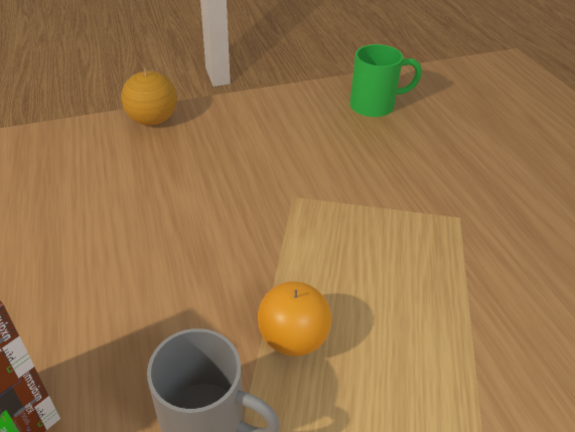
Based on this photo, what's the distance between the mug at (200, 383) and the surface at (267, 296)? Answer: 10.1 cm
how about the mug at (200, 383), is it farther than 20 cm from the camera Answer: Yes
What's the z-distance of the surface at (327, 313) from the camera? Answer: 53.9 cm
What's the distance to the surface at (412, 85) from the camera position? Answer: 87.2 cm
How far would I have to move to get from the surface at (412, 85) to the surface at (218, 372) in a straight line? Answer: 55.8 cm
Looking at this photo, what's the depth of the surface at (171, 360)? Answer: 48.4 cm
